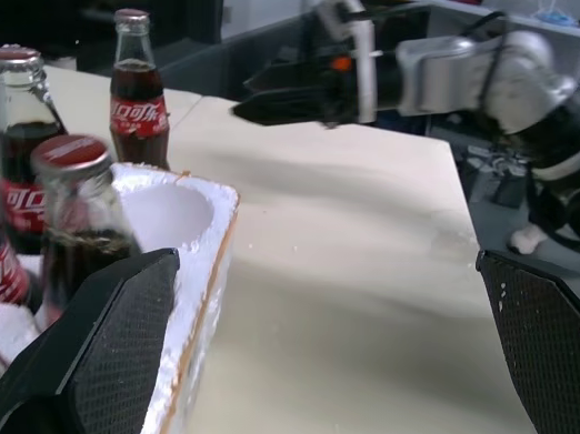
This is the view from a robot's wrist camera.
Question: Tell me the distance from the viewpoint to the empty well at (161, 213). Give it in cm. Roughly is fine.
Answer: 30 centimeters.

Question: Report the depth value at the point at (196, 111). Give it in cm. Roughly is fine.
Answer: 65 centimeters.

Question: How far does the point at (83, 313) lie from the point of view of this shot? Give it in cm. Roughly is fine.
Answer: 7 centimeters.

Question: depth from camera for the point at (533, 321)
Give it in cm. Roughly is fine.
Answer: 8 centimeters.

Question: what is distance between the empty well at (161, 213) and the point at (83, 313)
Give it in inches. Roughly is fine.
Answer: 9 inches.

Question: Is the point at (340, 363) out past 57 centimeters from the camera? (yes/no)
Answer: No.

